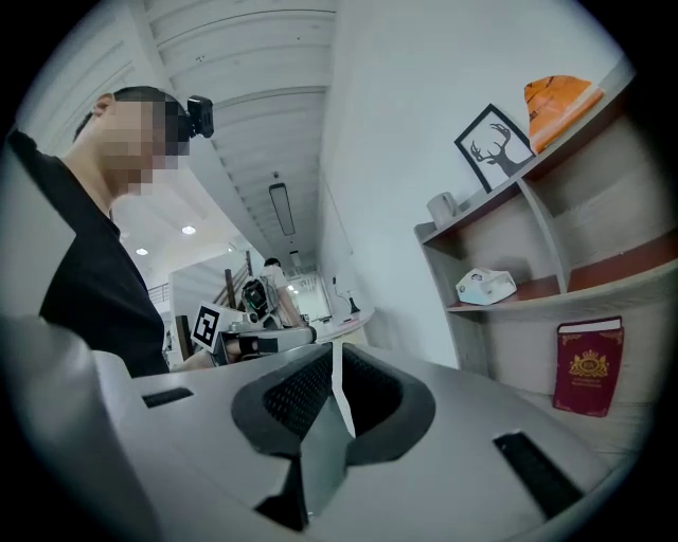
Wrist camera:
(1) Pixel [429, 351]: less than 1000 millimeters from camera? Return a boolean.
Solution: true
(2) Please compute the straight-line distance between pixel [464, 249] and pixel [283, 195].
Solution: approximately 1878 millimeters
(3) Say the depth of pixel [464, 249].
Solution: approximately 431 millimeters
